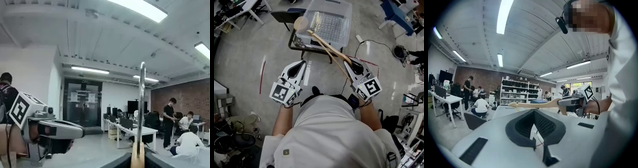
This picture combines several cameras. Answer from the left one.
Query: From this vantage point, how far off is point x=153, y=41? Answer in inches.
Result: around 82.8 inches
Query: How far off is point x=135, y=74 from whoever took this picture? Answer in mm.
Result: around 4263 millimetres
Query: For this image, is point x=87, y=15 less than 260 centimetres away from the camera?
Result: yes
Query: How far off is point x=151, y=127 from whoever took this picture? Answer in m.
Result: around 2.351 metres
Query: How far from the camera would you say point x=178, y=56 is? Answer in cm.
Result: around 230.0 centimetres
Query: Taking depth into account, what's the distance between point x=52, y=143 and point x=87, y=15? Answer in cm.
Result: around 164.7 centimetres
